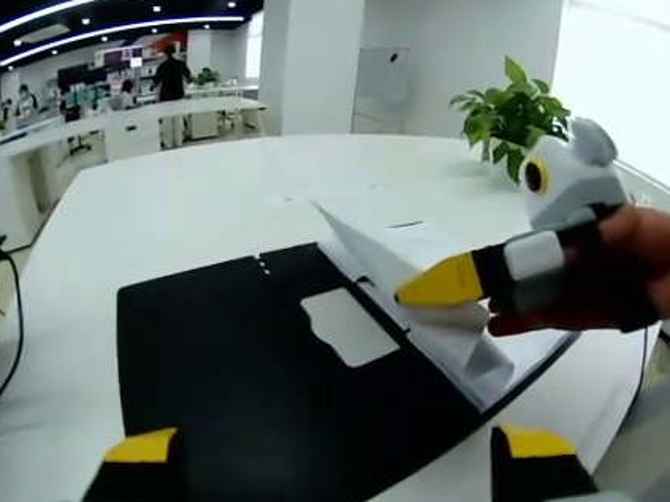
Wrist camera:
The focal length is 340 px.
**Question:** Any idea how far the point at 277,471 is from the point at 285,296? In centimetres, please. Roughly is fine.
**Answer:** 20

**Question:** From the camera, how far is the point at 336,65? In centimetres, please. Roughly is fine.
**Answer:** 275

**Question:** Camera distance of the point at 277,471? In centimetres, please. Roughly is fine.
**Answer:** 19

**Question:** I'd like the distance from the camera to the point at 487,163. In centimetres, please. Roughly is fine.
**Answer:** 112

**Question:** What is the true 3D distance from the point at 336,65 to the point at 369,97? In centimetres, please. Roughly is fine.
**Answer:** 79

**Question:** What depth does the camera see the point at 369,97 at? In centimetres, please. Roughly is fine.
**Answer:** 345

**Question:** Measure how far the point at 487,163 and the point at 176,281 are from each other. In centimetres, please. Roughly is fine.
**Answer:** 112

